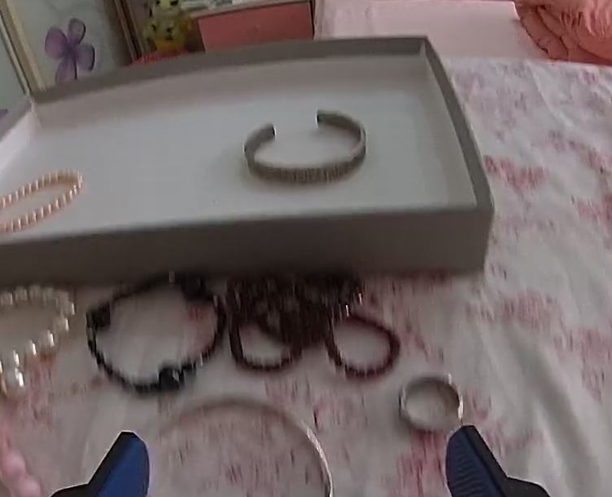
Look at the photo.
Find the real distance, not the image one, between pixel (157, 132) and pixel (367, 138). Use m.
=> 0.142
If I'm looking through this camera, how far away is pixel (157, 132), in m?
=> 0.324
What is the Euclidean distance between pixel (223, 423) and pixel (79, 19), in m?
=> 1.970
Estimate how far from the lens pixel (338, 275) is. Use m.
=> 0.199
From the camera, how far is pixel (79, 19), in m?
=> 1.664
